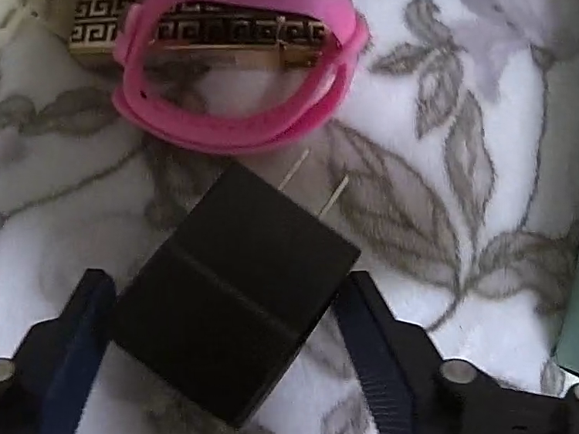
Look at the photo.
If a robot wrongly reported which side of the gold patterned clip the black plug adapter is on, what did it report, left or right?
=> Left
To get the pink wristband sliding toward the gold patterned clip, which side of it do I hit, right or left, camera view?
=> Right
